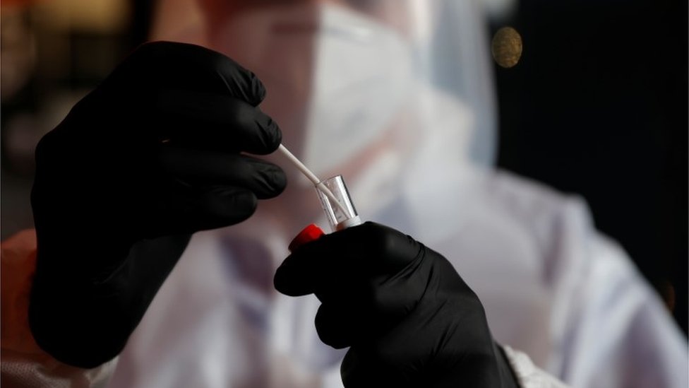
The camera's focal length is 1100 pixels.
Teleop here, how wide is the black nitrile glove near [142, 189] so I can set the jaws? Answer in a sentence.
A gripper closing on the black nitrile glove near [142, 189] needs an opening of about 11.0 cm.
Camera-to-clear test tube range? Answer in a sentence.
The camera's distance to the clear test tube comes out to 62.4 cm.
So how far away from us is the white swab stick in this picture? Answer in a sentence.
From the lens, the white swab stick is about 61.4 cm away.
